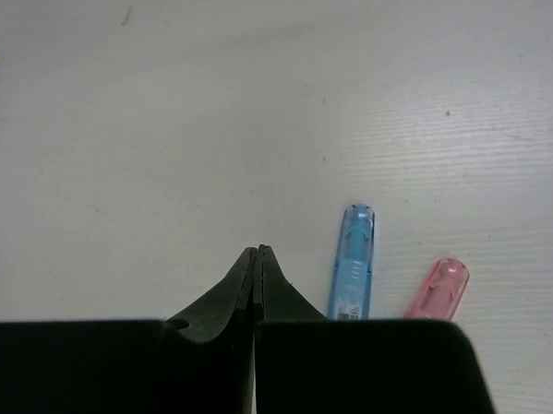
**Question:** What distance is the spot at pixel <334, 317> from the camera at?
**Answer:** 23.9 cm

**Question:** From this vantage point, how far off is the spot at pixel <316, 314>?
**Answer:** 8.0 cm

**Question:** What's the distance to the spot at pixel <398, 76> from the camera position?
**Answer:** 25.3 cm

